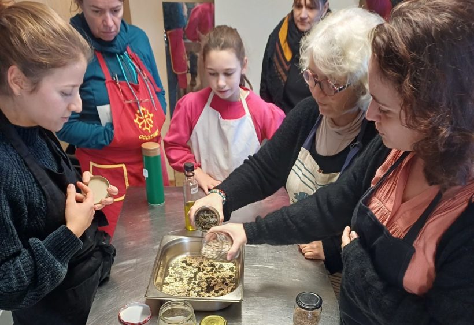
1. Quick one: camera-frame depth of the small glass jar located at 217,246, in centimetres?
157.8
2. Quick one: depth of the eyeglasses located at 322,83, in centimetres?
158.3
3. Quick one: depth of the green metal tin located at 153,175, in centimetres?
184.7
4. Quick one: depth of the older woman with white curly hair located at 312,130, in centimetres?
174.8
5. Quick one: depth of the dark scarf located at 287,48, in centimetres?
249.2
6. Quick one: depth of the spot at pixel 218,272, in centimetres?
157.1
